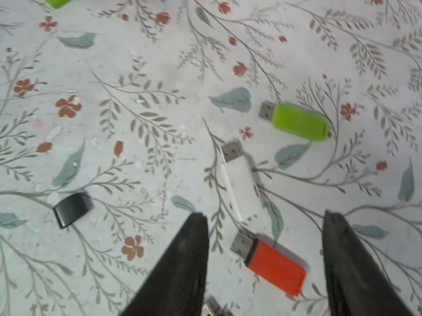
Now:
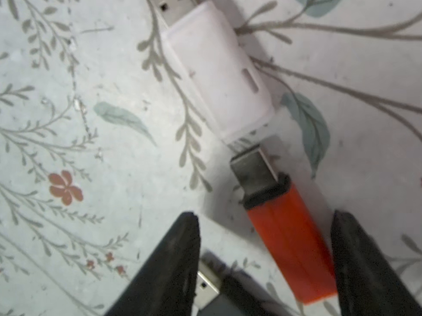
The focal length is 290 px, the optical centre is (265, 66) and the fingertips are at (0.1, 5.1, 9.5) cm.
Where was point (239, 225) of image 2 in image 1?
[233, 277]
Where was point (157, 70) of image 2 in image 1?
[210, 182]
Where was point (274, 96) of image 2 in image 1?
[262, 202]
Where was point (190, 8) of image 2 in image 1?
[236, 156]
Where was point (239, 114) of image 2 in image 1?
[249, 206]
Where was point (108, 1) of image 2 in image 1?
[196, 147]
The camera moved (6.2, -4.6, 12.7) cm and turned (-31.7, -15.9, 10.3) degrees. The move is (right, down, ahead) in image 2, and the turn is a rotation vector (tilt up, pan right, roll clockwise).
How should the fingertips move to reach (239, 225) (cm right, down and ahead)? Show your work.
In image 1: (233, 277)
Lens distortion: small
Corrected for the turn = (233, 277) rotated by (31.7, 15.9, -10.3) degrees = (333, 85)
Shift in y = 85 - 225 = -140 px
Pixels from centre = 85 - 66 = 19 px
Depth = (focal length * move down - pixels from centre * move ahead) / shift = (290 * (-4.6) - 19 * 12.7) / (-140) = (-1334 - 241.3) / (-140) = -1575.3 / (-140) = 11.3 cm
Right of the camera ~ -1.0 cm
Down from the camera ~ 5.8 cm
Offset = (right, down, depth) - fingertips = (-1.0, 5.8, 11.3) - (0.1, 5.1, 9.5) = (-1.1, 0.7, 1.8) cm
If I closed now, would that point be between the fingertips? maybe
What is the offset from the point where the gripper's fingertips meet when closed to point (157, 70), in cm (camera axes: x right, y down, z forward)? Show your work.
In image 1: (210, 182)
Lens distortion: small
Corrected for the turn = (210, 182) rotated by (31.7, 15.9, -10.3) degrees = (300, 15)
Shift in x = 300 - 157 = 143 px
Pixels from centre = 300 - 265 = 35 px
Depth = (focal length * move right - pixels from centre * move ahead) / shift = (290 * 6.2 - 35 * 12.7) / 143 = (1798 - 444.5) / 143 = 1353.5 / 143 = 9.5 cm
Right of the camera = (x - centre x) * depth / focal length = (157 - 265) * 9.5 / 290 = -3.5 cm
Down from the camera = (y - centre y) * depth / focal length = (70 - 66) * 9.5 / 290 = 0.1 cm
Offset = (right, down, depth) - fingertips = (-3.5, 0.1, 9.5) - (0.1, 5.1, 9.5) = (-3.6, -5.0, 0.0) cm
If I closed now, would that point be between the fingertips? no
